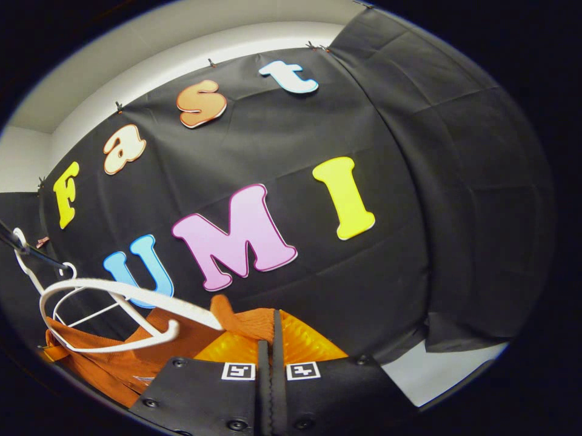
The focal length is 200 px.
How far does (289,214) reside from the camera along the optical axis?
0.570m

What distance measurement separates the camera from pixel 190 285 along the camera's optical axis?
0.524 m

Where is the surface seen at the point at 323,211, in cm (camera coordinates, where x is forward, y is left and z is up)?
(58.4, -9.9, 2.2)

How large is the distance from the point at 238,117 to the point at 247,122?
4.3cm

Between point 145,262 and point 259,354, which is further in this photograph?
point 145,262

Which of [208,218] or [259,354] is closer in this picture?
[259,354]

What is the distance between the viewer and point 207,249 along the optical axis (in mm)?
534

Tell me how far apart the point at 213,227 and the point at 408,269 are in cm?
71.3

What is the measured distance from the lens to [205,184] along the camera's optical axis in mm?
553

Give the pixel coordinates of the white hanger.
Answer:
(122, 290)

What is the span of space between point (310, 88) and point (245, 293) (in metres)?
0.890

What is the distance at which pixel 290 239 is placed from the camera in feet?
1.858

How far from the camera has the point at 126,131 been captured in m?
0.511

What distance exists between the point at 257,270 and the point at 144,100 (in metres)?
0.954

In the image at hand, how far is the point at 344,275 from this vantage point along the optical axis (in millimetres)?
586

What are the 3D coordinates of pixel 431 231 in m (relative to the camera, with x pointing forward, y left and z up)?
(0.614, -0.554, -0.052)

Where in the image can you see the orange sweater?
(122, 360)

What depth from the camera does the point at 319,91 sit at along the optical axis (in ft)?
2.062

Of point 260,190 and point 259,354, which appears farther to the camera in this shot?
point 260,190
